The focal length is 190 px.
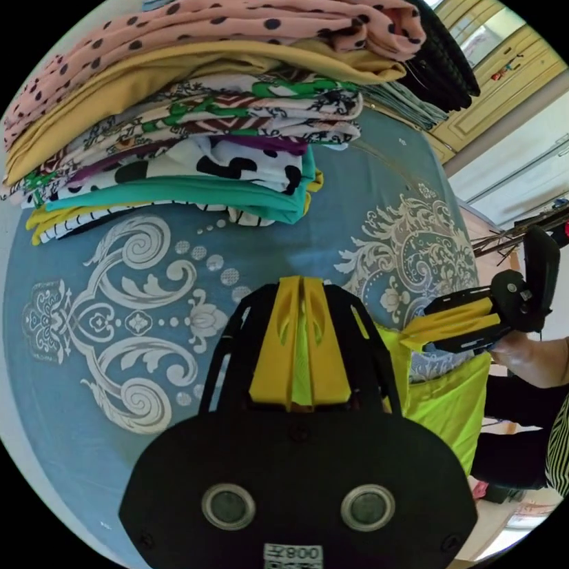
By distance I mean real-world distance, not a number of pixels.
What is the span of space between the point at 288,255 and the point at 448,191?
0.527 m

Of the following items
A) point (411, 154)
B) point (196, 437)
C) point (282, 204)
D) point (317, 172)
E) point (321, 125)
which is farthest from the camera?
point (411, 154)

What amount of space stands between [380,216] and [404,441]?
0.321 meters

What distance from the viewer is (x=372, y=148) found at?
0.328 meters

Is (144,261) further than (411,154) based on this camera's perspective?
No

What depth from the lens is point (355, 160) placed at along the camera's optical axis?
304 millimetres

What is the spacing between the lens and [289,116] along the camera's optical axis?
0.082 m

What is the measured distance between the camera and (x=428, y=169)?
0.377m

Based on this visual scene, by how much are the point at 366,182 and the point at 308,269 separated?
20.6 centimetres

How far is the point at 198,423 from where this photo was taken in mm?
49

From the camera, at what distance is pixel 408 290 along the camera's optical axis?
0.886ft

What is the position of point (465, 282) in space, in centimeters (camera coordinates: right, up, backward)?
(41.0, 0.7, -31.9)

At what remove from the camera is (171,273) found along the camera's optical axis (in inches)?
7.92

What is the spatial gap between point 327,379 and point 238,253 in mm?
187

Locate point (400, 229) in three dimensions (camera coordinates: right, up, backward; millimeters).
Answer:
(202, 97, -293)

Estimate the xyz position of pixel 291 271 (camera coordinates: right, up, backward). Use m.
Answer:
(0.008, 0.015, -0.232)

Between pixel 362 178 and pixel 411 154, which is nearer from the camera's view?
pixel 362 178

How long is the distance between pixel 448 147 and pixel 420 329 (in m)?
1.608

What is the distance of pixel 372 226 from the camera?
277mm

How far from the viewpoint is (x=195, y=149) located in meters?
0.112

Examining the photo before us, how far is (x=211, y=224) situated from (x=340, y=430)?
0.237 m

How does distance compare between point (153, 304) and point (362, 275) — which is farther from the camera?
point (362, 275)

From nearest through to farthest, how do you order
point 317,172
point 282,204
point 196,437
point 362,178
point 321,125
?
1. point 196,437
2. point 321,125
3. point 282,204
4. point 317,172
5. point 362,178
